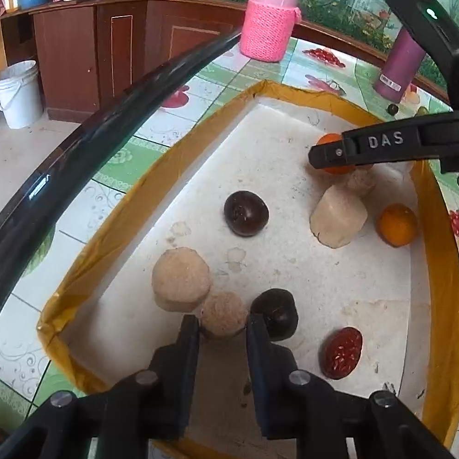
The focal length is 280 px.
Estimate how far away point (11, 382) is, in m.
0.103
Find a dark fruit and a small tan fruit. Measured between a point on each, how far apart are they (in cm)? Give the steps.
Dark fruit: pixel (275, 310), depth ~ 13.1 cm
Small tan fruit: pixel (223, 314), depth ~ 12.4 cm
Difference in the image plane ~ 2.5 cm
Depth difference = 13.1 - 12.4 = 0.7 cm
Total distance = sqrt(difference in the image plane**2 + depth difference**2) = sqrt(2.5**2 + 0.7**2) = 2.6 cm
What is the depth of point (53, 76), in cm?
111.6
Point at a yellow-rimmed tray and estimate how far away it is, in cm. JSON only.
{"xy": [79, 268], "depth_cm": 10.5}
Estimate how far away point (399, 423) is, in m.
0.052
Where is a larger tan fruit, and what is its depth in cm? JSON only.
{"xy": [181, 279], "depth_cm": 13.3}
